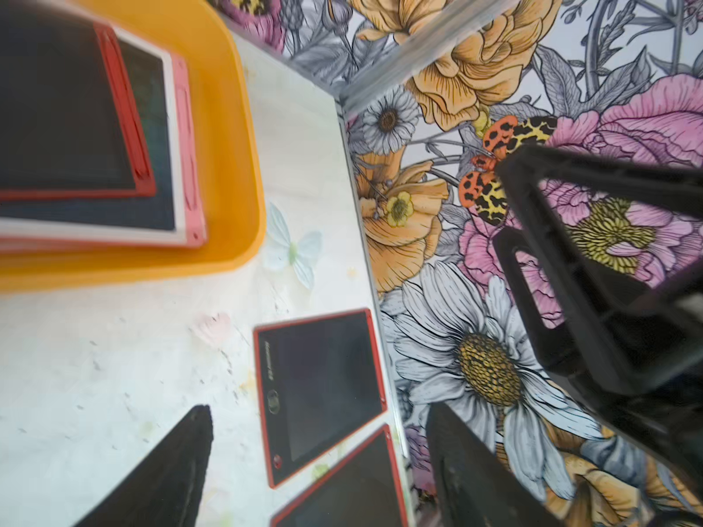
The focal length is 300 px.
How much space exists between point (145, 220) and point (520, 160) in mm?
255

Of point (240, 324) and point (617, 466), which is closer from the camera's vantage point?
point (240, 324)

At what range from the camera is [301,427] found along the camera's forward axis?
0.331 meters

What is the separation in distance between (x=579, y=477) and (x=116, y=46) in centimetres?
70.3

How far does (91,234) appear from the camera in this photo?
0.630 feet

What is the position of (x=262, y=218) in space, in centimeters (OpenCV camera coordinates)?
(-8.2, -3.8, 26.0)

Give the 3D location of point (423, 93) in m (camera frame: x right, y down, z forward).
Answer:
(0.128, -0.292, 0.549)

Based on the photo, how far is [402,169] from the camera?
0.578 m

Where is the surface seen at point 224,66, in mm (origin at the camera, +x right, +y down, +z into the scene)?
(-129, -187, 283)

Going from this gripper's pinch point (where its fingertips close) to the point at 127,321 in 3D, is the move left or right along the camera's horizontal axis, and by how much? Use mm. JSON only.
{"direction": "left", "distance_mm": 169}

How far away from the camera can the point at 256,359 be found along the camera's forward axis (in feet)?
0.997

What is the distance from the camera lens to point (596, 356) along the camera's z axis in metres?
0.097

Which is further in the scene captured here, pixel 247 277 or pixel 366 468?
pixel 366 468

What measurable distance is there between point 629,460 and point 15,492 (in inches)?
23.68

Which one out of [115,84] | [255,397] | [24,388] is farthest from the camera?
[255,397]

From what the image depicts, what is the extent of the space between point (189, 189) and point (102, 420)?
0.184 m

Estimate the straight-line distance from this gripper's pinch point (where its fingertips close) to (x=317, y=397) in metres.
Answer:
0.285

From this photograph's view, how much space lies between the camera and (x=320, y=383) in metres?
0.370

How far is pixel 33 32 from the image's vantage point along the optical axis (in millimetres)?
192

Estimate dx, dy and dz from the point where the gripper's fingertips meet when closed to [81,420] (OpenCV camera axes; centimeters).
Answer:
(-17.6, 5.3, 9.2)

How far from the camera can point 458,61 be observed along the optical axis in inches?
20.14

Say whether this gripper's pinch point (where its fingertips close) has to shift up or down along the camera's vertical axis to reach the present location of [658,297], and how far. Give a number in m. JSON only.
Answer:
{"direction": "up", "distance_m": 0.039}

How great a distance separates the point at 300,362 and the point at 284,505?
0.424ft

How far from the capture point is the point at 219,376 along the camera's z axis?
27.0 cm

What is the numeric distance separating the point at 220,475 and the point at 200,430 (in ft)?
0.733

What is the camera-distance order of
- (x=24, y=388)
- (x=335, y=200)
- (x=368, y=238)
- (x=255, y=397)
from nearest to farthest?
(x=24, y=388) → (x=255, y=397) → (x=335, y=200) → (x=368, y=238)

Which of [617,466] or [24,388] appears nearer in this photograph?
[24,388]
